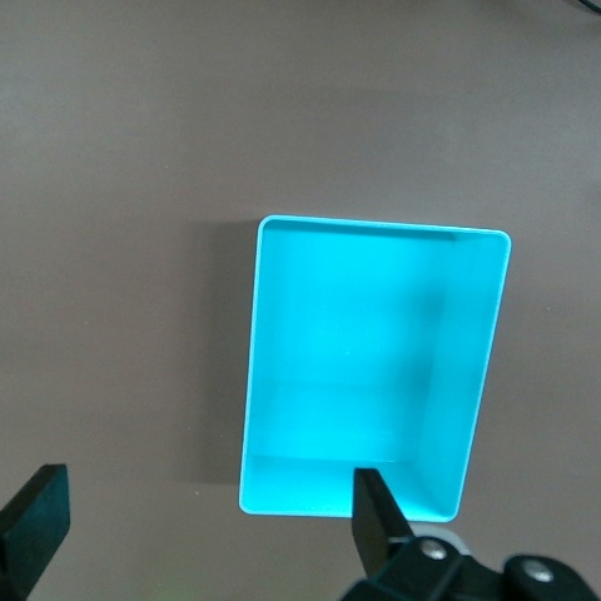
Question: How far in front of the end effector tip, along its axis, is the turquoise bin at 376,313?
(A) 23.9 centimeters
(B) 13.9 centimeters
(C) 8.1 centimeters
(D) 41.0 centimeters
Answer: (D) 41.0 centimeters

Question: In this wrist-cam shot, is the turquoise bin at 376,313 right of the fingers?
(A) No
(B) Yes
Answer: (B) Yes

